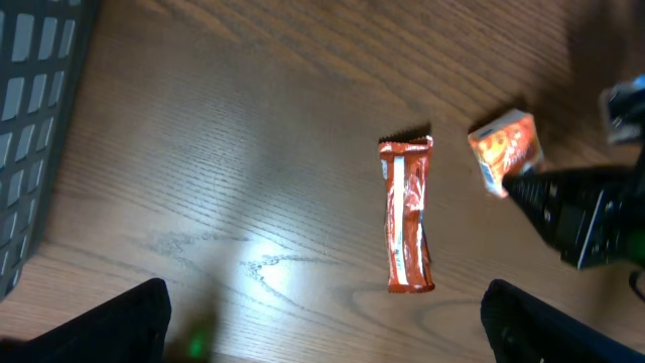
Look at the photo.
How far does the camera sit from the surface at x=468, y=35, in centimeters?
29.7 centimeters or so.
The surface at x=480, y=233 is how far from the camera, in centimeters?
It's about 37.4 centimeters away.
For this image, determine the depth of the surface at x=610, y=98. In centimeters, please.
22.8 centimeters from the camera.
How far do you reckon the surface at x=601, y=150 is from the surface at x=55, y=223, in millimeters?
Just about 572 millimeters.
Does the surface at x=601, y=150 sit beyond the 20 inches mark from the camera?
No
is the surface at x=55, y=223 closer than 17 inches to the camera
Yes
